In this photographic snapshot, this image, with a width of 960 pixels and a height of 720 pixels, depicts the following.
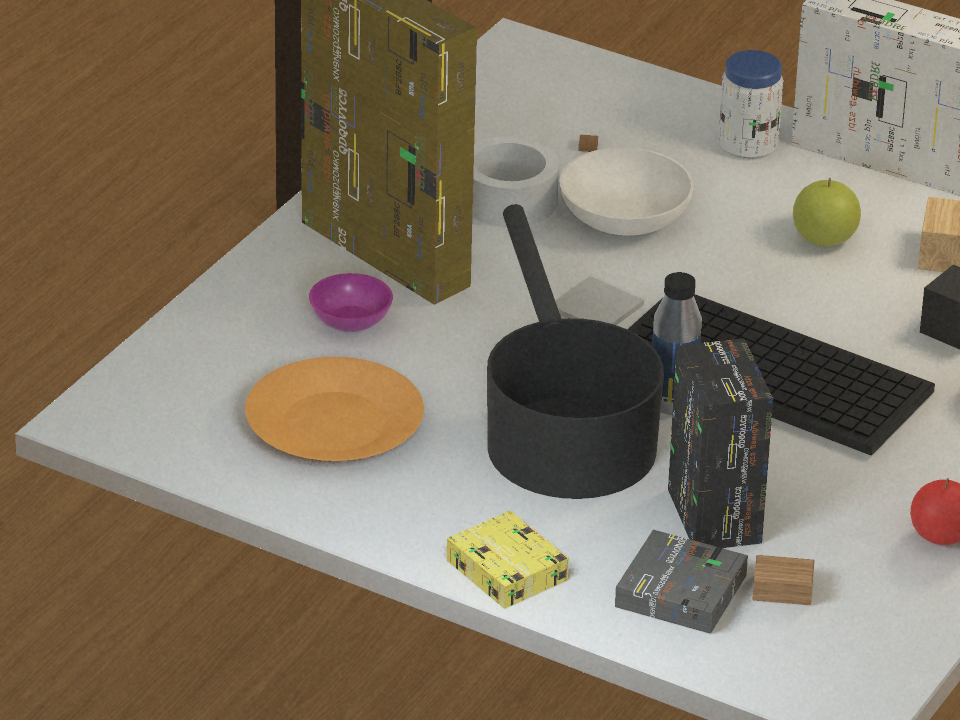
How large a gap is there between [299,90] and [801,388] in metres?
1.83

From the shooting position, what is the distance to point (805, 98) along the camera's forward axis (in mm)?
4379

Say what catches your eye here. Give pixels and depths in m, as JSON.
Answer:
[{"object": "bowl", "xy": [626, 190], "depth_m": 4.325}, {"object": "box", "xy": [681, 581], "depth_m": 3.743}]

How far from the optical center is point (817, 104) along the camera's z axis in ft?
14.35

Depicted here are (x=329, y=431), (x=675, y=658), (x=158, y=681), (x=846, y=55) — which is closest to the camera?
(x=675, y=658)

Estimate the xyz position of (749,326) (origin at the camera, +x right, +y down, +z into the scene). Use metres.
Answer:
(0.272, -0.034, 4.104)

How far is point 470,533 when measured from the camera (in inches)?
149.28

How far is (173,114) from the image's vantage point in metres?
6.14

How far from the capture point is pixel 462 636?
5122 millimetres

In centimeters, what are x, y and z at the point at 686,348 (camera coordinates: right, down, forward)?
(19.3, -1.1, 379.9)

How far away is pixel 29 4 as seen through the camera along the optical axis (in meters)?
6.40

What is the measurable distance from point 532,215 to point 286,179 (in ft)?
5.16

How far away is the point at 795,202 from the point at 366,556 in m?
0.71

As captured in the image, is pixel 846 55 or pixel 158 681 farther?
pixel 158 681

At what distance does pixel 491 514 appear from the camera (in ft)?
12.67

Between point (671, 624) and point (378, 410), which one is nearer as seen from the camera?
point (671, 624)

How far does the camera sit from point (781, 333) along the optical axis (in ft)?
13.43

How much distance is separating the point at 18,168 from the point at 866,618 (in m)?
2.54
